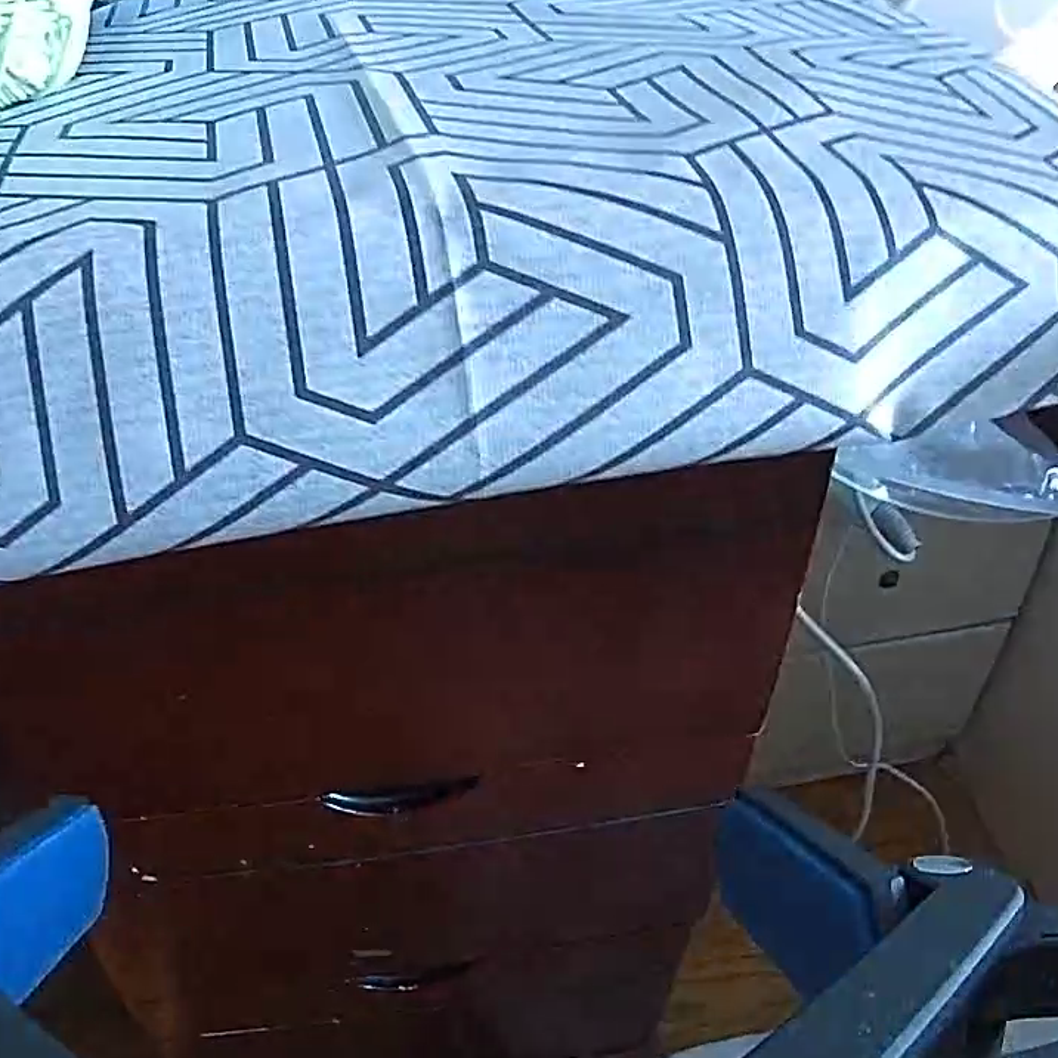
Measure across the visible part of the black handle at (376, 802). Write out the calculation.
Real size ~ 6.3 cm
Edges: (325, 808), (464, 792)
Apparent size = sqrt((464 - 325)**2 + (808 - 792)**2) = 140 px
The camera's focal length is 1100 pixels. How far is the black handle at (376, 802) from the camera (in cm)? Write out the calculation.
Depth = focal length * real size / apparent size = 1100 * 6.3 / 140 = 49.5 cm
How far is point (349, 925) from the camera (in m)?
0.547
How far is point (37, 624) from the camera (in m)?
0.396
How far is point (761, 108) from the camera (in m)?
0.265
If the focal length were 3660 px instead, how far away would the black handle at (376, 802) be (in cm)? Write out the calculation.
Depth = focal length * real size / apparent size = 3660 * 6.3 / 140 = 164.7 cm
